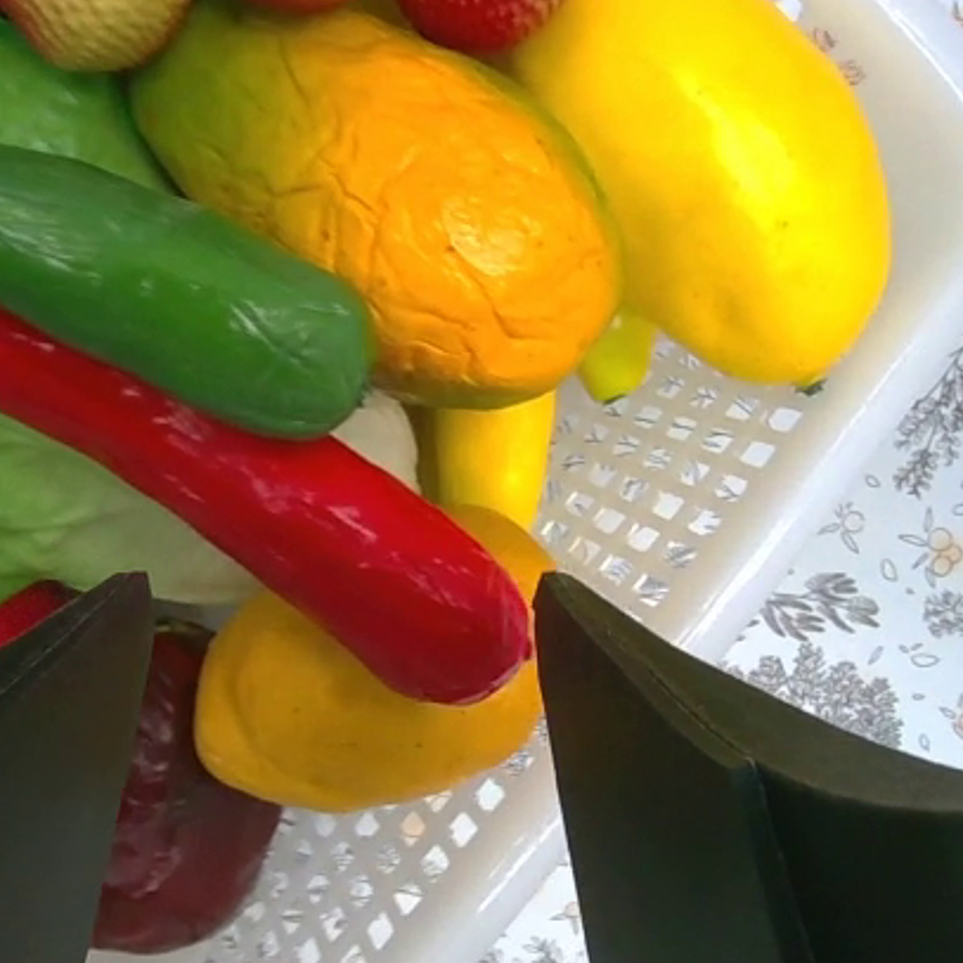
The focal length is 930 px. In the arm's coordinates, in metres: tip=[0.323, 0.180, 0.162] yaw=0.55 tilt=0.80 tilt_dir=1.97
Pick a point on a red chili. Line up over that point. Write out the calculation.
Red chili: at (308, 514)
Going straight down, the gripper lands at: (330, 581)
Offset right in the picture ≈ -0.003 m
Offset up in the picture ≈ 0.012 m
Picture right, in the arm's axes = (cos(yaw), sin(yaw)) = (cos(0.55), sin(0.55)) = (0.853, 0.523)
Picture up, in the arm's axes = (-sin(yaw), cos(yaw)) = (-0.523, 0.853)
Move = offset right × picture right + offset up × picture up = -0.003 × (0.853, 0.523) + 0.012 × (-0.523, 0.853) = (-0.009, 0.009) m
New position = tip + move = (0.323, 0.180) + (-0.009, 0.009) = (0.314, 0.189) m
Distance to move = √((-0.009)² + 0.009²) = 0.013 m
Lined up before moving (within 0.02 m)? 0.013 < 0.02, so yes
